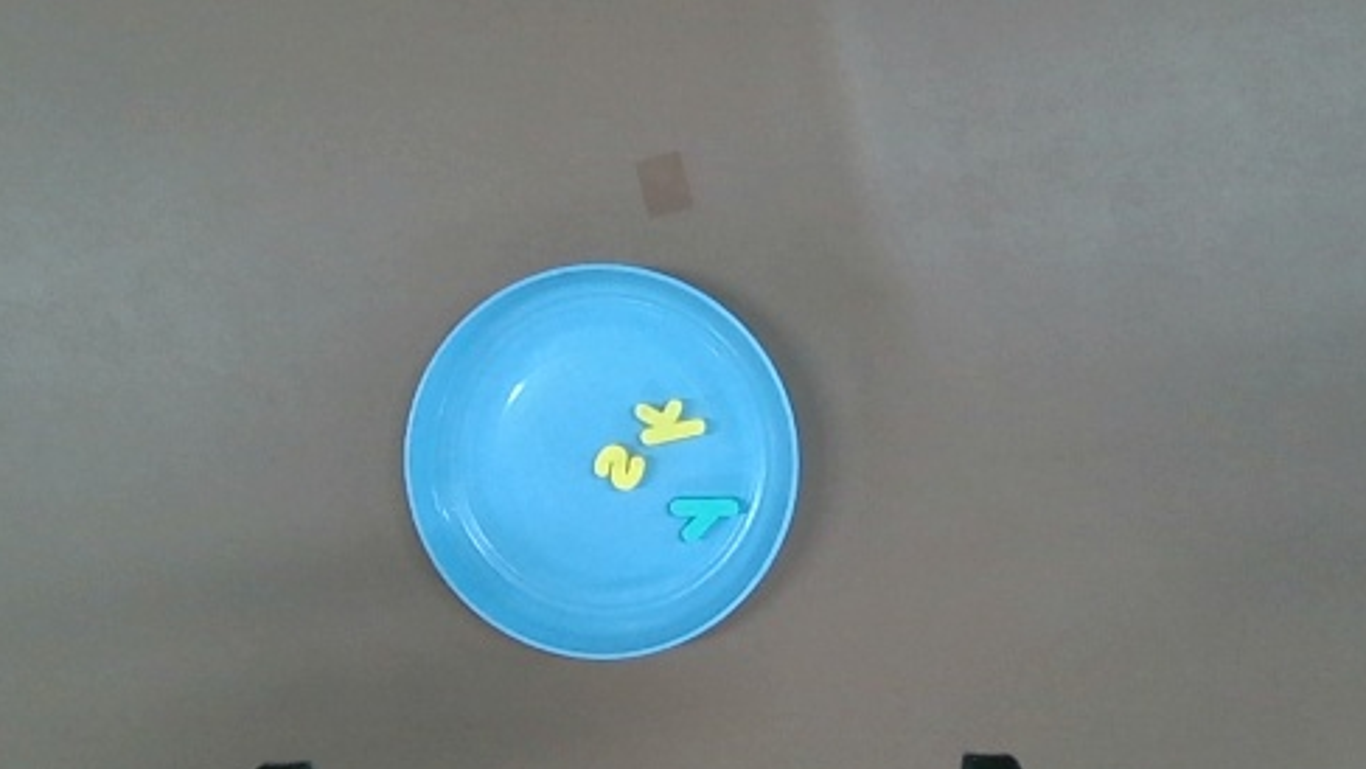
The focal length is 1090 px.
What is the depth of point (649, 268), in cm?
56.2
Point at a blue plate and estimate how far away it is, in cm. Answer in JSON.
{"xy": [601, 433], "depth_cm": 56.0}
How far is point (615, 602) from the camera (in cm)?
56.0
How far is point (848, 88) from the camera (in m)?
0.553
